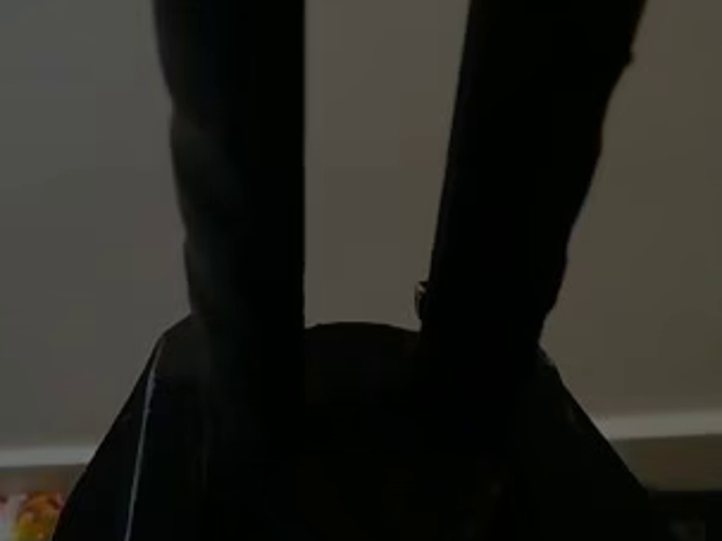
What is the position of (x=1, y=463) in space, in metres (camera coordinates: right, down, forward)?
(-0.324, 0.174, 0.858)

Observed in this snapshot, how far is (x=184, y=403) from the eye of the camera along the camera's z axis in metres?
0.075

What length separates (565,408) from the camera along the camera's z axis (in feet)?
0.260

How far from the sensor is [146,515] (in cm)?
6.7

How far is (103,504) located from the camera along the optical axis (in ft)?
0.226

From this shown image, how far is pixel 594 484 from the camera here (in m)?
0.073

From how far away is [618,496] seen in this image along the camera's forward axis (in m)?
0.073

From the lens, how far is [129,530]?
0.218ft

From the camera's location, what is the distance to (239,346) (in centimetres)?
6.5

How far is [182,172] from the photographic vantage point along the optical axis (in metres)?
0.060
